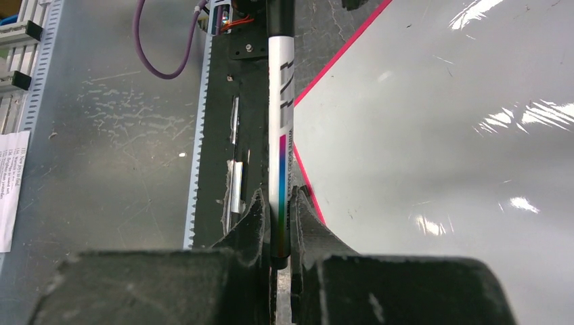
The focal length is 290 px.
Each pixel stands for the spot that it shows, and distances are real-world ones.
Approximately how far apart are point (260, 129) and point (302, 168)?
0.09 m

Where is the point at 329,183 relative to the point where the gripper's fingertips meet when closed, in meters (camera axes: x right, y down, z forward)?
(0.050, 0.005, 0.171)

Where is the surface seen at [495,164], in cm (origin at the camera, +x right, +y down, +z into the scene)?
(14.2, 0.1, 19.6)

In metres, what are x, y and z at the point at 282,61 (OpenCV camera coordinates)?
(-0.001, -0.039, 0.112)

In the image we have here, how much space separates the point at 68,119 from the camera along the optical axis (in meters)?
0.51

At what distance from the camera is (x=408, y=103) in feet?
0.78

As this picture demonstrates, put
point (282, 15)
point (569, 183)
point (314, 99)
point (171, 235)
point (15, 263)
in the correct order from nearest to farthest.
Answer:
point (282, 15) < point (569, 183) < point (314, 99) < point (171, 235) < point (15, 263)

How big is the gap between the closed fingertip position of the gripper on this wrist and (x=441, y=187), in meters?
0.14

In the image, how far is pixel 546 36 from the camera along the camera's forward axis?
0.552 ft

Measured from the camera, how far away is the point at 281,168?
0.394ft

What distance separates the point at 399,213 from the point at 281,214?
0.18 m

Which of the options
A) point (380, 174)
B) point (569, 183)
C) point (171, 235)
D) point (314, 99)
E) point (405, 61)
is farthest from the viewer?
point (171, 235)

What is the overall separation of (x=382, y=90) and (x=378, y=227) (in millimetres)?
126

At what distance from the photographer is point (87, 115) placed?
50.1cm

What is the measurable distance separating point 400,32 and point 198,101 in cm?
30.7

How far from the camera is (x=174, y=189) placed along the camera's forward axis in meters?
0.42

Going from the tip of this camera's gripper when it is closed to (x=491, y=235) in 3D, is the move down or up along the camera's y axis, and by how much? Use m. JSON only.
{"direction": "down", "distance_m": 0.033}

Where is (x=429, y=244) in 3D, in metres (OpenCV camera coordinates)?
(0.117, 0.066, 0.238)

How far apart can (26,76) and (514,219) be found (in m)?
0.77

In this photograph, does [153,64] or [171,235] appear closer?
[171,235]

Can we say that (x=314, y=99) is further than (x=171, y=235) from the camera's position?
No

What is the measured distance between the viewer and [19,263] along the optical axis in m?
0.47

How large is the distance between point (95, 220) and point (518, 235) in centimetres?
52.0

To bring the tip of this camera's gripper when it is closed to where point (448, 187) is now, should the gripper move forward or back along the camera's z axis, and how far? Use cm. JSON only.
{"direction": "forward", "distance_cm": 7.2}

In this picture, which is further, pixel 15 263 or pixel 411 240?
pixel 15 263

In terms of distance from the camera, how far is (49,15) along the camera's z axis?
0.59 m

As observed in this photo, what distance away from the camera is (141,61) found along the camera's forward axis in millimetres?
497
